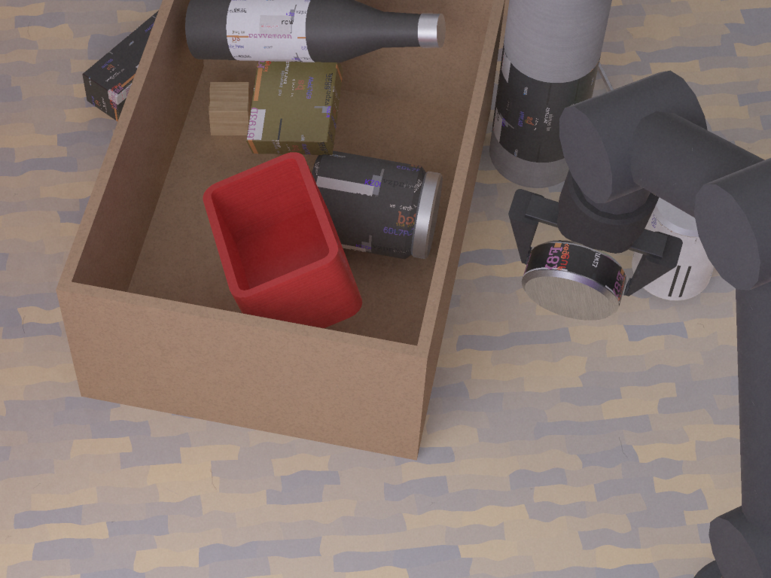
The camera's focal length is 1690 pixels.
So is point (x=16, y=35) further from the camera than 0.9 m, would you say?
Yep
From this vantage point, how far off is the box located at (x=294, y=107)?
1.53 m
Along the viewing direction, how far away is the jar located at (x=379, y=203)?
1.51 m
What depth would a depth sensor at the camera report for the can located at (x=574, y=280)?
1.40 m
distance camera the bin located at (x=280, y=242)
1.49 m
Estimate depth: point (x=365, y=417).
1.41 m
